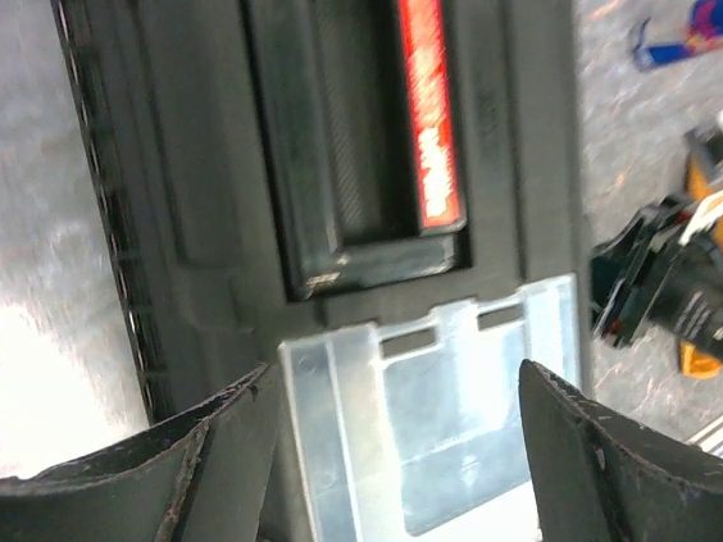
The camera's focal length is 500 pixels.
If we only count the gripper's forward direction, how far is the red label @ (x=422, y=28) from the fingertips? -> roughly 11.1 centimetres
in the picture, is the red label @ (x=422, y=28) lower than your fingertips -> no
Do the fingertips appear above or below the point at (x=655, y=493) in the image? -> above
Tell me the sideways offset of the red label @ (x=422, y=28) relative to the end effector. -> right by 0.8 centimetres
